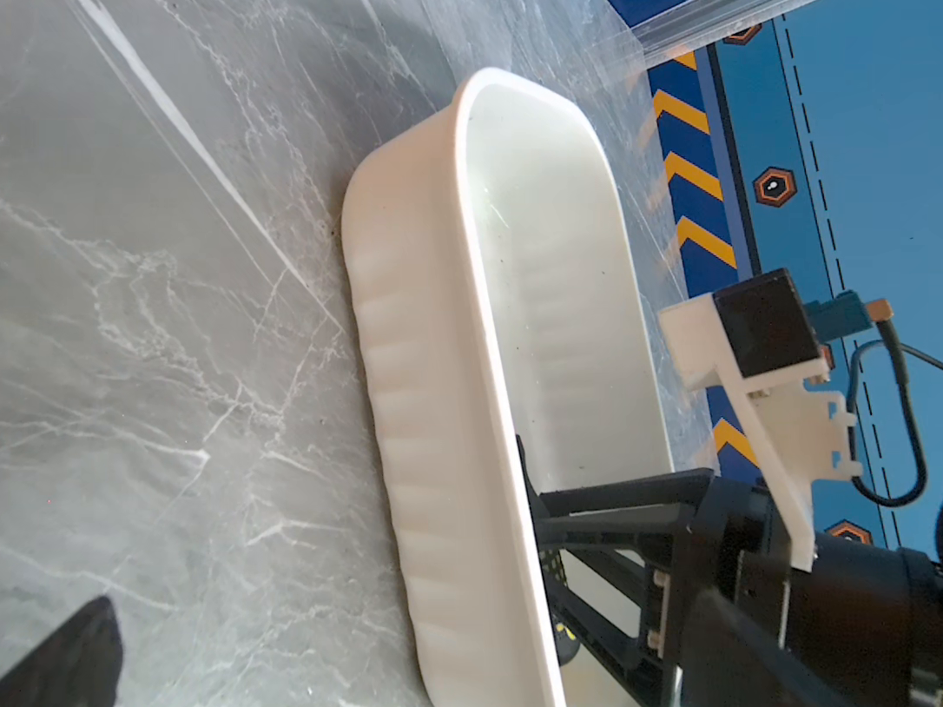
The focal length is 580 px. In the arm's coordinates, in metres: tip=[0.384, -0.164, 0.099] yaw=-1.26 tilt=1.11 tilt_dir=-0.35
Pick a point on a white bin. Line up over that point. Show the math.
White bin: at (546, 316)
Where the gripper would land: (132, 593)
Offset right in the picture ≈ 0.212 m
Offset up in the picture ≈ 0.113 m
Picture right, in the arm's axes = (cos(yaw), sin(yaw)) = (cos(-1.26), sin(-1.26)) = (0.306, -0.952)
Picture up, in the arm's axes = (-sin(yaw), cos(yaw)) = (0.952, 0.306)
Move = offset right · picture right + offset up · picture up = 0.212 · (0.306, -0.952) + 0.113 · (0.952, 0.306) = (0.172, -0.167) m
Target = tip + move = (0.384, -0.164) + (0.172, -0.167) = (0.556, -0.331) m
Length of the move = √(0.172² + (-0.167)²) = 0.240 m
Lined up before the move (within 0.02 m)? 0.240 ≥ 0.02, so no
